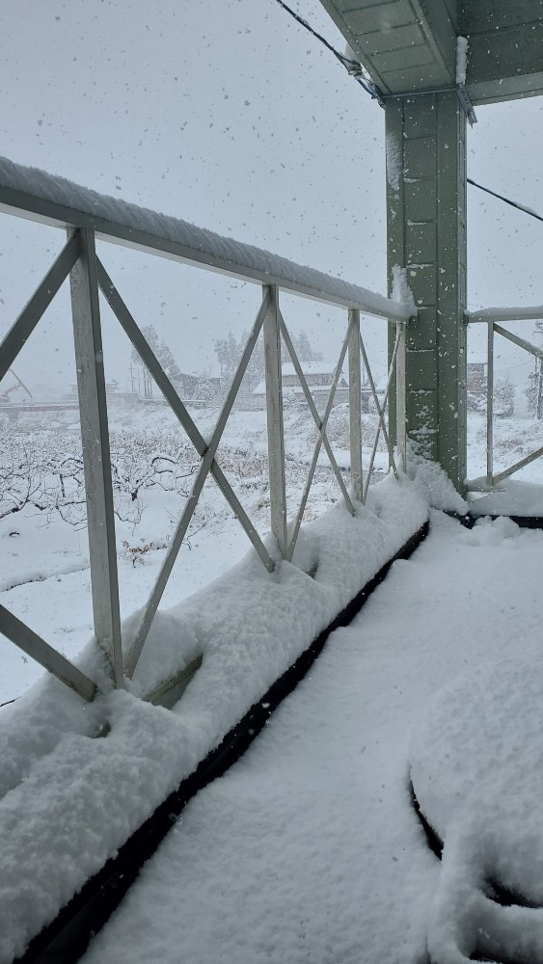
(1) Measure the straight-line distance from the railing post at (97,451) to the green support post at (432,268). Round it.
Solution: approx 2.5 meters
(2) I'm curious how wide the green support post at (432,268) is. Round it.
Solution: 0.4 meters or so.
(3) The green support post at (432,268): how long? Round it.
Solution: close to 1.9 meters
